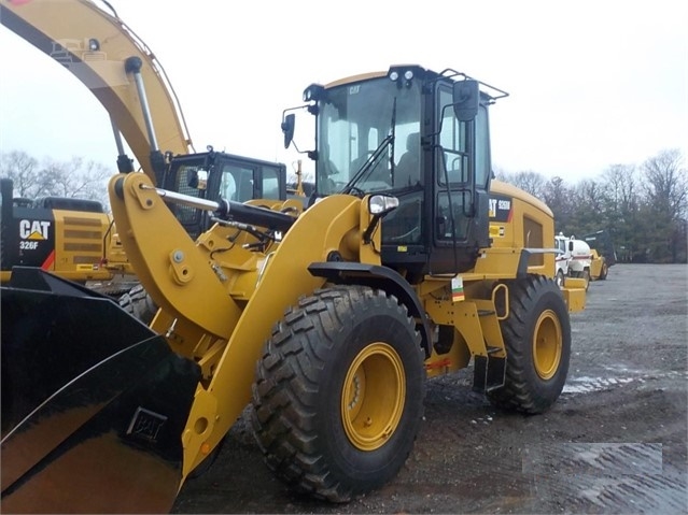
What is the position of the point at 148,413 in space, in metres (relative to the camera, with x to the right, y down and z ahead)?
(-0.89, 0.71, 2.88)

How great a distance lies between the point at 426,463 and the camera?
14.1ft

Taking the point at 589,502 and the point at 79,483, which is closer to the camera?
the point at 79,483

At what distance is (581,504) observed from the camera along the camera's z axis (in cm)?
368

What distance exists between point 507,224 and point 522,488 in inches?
111

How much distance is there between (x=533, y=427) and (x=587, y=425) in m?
0.46

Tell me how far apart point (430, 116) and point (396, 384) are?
2.07 m

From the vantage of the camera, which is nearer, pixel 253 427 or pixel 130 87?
pixel 253 427

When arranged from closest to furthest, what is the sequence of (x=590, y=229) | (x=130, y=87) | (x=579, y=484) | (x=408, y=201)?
(x=579, y=484)
(x=408, y=201)
(x=130, y=87)
(x=590, y=229)

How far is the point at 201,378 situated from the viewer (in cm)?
334

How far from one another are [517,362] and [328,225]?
7.83 feet

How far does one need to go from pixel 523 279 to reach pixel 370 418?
259 cm

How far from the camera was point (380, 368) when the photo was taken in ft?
13.0

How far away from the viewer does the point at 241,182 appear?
28.8 feet

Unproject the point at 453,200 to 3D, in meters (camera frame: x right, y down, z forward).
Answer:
(0.88, -0.46, 5.05)

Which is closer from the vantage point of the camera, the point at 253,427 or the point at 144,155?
the point at 253,427

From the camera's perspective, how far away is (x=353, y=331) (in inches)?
139

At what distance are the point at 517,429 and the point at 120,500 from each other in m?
3.41

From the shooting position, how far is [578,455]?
4.53m

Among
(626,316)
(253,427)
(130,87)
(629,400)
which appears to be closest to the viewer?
(253,427)

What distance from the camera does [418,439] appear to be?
484 centimetres

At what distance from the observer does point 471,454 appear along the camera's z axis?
4.52 metres

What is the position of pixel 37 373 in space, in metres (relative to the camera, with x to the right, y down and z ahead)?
(-1.38, 0.52, 2.84)
